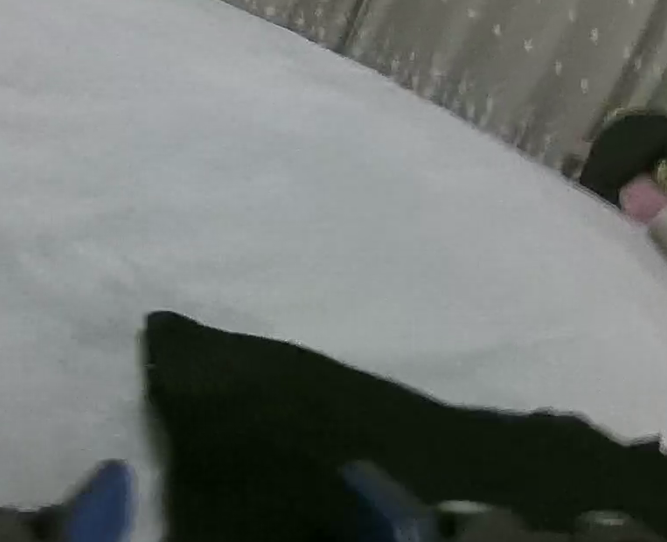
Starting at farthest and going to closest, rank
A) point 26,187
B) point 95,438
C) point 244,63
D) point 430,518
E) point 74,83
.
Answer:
point 244,63, point 74,83, point 26,187, point 95,438, point 430,518

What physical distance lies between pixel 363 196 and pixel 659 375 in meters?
0.262

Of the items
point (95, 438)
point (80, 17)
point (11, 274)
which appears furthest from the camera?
point (80, 17)

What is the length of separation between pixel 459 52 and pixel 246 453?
2.204 m

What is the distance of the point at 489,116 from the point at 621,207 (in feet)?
2.370

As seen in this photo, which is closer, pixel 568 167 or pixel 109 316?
pixel 109 316

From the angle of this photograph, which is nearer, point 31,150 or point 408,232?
point 31,150

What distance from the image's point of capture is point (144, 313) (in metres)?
0.202

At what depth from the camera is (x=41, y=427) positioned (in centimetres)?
14.1

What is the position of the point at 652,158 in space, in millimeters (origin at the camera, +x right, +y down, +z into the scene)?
(898, -323, 1640)

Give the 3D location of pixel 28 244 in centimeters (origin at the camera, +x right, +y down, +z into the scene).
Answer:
(-10.3, -1.0, 20.2)

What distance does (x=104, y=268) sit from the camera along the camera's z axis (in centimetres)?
21.3

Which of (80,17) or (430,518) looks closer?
(430,518)

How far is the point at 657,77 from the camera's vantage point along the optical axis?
6.779 feet

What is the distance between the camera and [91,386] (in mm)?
162

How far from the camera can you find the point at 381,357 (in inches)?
10.13

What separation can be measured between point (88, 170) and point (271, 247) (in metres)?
0.090

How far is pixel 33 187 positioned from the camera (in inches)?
9.26

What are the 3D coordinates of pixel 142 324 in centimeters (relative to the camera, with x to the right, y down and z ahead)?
(-6.0, 1.7, 19.7)

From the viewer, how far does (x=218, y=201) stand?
31.0cm

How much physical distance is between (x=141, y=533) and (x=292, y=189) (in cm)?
27.4

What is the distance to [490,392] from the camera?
0.917 ft

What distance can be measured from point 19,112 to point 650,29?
2317mm
